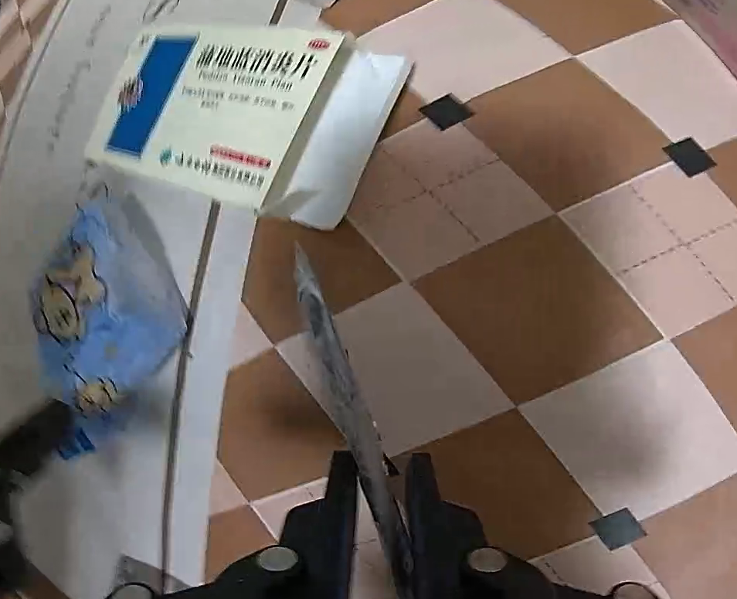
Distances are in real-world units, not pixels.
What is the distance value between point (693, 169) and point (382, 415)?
0.453 ft

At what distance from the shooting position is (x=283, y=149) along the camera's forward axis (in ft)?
0.58

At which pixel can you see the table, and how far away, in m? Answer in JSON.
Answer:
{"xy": [578, 300], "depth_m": 0.140}

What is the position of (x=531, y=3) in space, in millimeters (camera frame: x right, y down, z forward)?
(62, -118, 152)

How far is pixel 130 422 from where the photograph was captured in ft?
0.64

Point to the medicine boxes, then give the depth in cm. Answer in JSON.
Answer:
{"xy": [230, 107], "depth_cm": 19.1}

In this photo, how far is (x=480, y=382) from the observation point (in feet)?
0.49

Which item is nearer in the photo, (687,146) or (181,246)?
(687,146)

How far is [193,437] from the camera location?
0.600 ft

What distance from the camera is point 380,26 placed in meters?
0.17

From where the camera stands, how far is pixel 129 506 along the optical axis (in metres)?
0.20

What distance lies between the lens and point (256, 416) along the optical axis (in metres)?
0.17

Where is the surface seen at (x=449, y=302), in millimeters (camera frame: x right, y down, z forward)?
(26, 1, 154)

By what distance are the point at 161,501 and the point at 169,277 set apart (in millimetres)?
101

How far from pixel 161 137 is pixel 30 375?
16.2cm

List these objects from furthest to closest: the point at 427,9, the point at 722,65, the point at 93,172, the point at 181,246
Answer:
the point at 93,172 > the point at 181,246 > the point at 427,9 > the point at 722,65

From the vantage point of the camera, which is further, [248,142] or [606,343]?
[248,142]

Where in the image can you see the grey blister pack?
(354, 393)

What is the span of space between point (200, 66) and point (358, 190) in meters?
0.11

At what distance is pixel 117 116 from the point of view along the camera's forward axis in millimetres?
218
